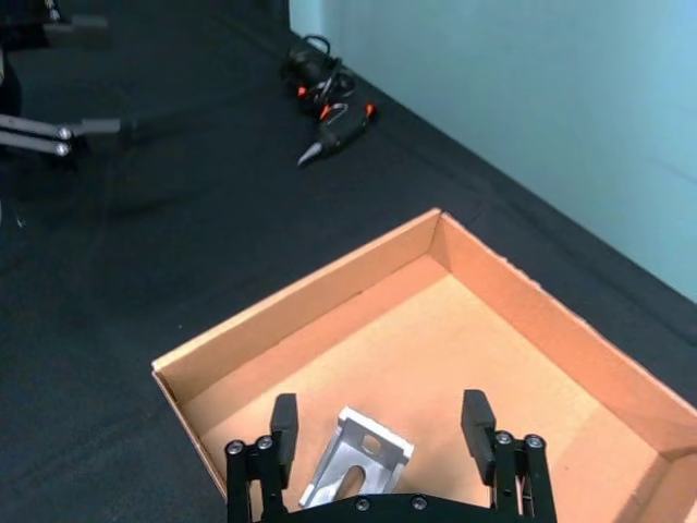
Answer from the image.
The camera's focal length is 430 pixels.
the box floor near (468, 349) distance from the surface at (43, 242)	29.5 cm
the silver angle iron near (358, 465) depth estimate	21.2 cm
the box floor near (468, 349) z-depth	26.8 cm
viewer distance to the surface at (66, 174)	34.0 cm
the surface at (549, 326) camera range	25.9 cm
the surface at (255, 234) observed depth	31.7 cm
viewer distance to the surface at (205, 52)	50.1 cm
